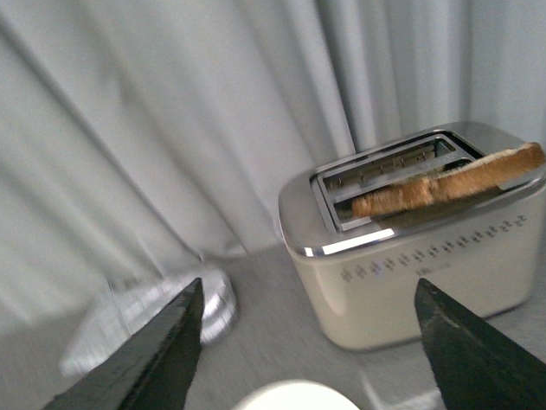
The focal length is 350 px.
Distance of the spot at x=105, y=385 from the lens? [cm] 6.1 centimeters
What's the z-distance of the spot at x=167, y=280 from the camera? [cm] 55.1 centimeters
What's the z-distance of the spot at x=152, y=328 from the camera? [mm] 76 millimeters
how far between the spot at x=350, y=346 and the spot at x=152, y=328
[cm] 37.4 centimeters
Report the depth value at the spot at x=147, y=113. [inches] 18.9 inches
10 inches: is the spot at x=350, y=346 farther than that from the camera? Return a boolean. true
